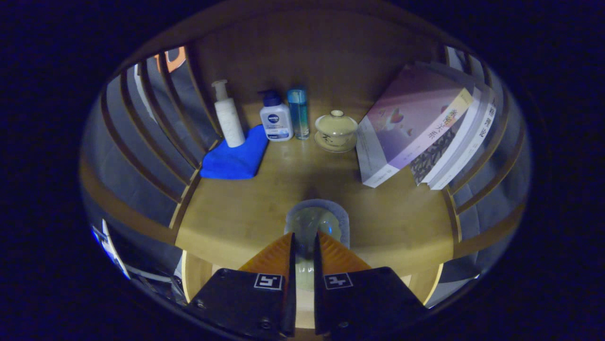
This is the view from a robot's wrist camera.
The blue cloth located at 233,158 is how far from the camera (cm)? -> About 28.0cm.
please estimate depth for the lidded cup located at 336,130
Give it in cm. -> About 26.2cm.
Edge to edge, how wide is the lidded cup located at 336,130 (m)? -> About 0.075m.
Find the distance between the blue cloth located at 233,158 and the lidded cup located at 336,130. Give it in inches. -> About 8.2in.
